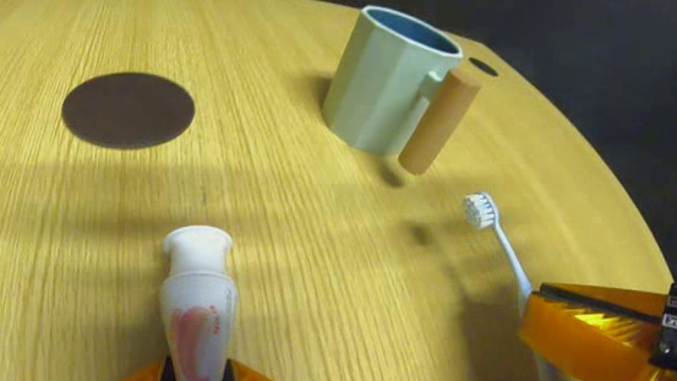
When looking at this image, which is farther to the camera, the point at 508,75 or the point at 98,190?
the point at 508,75

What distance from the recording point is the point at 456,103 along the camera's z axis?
0.728 ft

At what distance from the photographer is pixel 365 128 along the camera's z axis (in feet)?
0.921

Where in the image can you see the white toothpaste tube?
(197, 310)

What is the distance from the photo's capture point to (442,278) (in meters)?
0.240

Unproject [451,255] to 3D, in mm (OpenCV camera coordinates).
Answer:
(79, 47, 257)

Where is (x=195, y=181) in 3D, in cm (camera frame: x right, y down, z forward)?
(-8.3, -0.6, 21.7)

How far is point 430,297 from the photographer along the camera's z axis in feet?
0.741

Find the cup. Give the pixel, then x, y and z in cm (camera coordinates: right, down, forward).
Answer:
(385,79), at (3.4, -8.0, 24.8)

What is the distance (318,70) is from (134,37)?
0.188 m

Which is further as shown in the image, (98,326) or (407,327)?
(407,327)

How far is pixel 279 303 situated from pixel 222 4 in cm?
43.7

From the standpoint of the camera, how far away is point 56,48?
27.3cm

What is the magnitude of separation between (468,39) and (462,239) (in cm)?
61.3

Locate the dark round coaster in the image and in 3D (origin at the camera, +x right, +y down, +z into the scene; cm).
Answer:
[127,109], at (-14.3, -6.7, 24.0)

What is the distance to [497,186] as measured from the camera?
346 millimetres

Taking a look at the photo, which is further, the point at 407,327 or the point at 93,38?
the point at 93,38

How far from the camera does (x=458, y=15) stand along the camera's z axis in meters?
0.664

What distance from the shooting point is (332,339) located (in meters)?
0.182

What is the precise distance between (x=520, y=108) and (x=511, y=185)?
0.255 m
